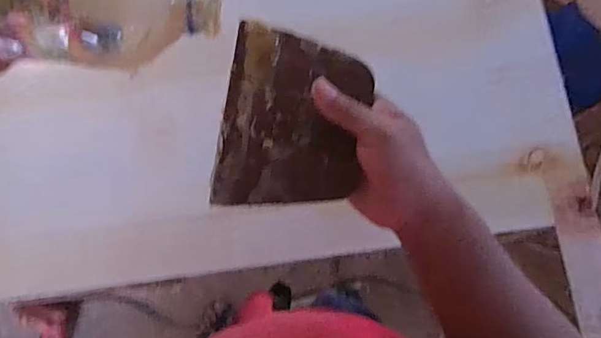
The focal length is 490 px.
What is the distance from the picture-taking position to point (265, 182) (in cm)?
38.3

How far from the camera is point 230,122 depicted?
38.0cm

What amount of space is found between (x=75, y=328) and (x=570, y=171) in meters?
1.339

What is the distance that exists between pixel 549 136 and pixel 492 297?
0.389m

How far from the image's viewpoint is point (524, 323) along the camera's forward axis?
39.4cm

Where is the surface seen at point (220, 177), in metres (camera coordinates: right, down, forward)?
(-0.062, 0.007, 0.375)

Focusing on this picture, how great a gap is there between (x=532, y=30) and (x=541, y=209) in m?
0.271

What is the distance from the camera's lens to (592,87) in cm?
155.3

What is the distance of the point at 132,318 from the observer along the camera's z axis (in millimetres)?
1438

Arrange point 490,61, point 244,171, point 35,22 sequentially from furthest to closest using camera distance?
point 490,61 → point 244,171 → point 35,22

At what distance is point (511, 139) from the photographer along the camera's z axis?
71.8 centimetres

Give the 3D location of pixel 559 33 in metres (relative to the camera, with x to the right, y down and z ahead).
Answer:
(0.847, -0.442, 1.590)

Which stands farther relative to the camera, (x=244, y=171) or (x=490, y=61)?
(x=490, y=61)

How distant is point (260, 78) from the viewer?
38.2cm

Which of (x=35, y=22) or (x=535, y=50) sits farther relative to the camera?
(x=535, y=50)

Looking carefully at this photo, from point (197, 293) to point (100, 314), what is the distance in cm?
28.0

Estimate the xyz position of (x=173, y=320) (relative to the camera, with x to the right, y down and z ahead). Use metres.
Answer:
(-0.378, 0.453, 1.452)

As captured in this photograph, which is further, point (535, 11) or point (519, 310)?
point (535, 11)

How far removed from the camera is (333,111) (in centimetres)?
37.2

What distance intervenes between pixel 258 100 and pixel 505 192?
0.488 m

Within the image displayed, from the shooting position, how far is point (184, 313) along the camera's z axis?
4.780 ft

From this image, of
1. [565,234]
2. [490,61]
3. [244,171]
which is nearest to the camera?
[244,171]

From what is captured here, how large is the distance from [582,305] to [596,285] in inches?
1.30
